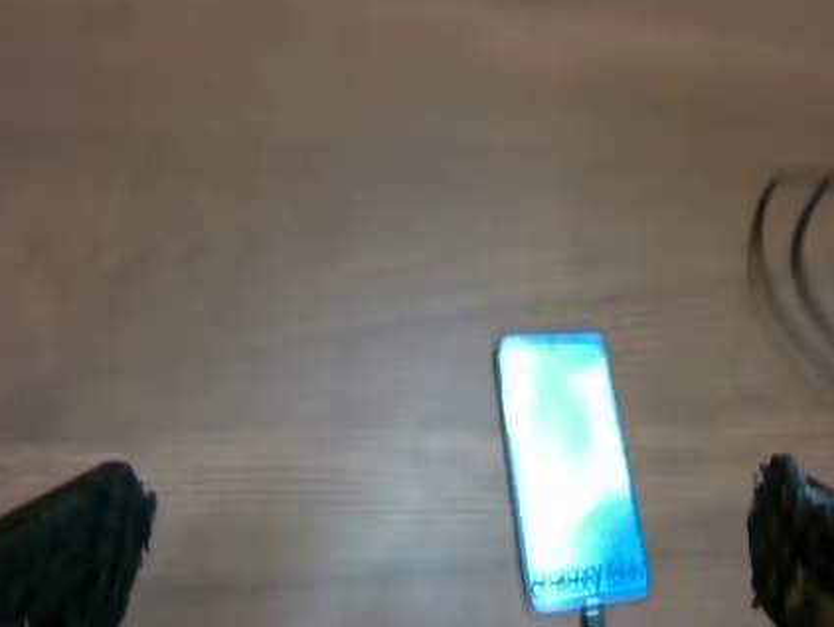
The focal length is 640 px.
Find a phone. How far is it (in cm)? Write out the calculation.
Pixel: (582, 538)
Opposite edges: (510, 477), (625, 459)
Apparent size = √((625 - 510)² + (477 - 459)²) = 116 px
Physical size ≈ 7.4 cm
Distance from the camera = focal length · physical size / apparent size = 640 · 7.4 / 116 = 40.8 cm
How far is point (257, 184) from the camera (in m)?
0.431
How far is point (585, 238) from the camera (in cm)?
46.8
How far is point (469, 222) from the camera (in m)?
0.453
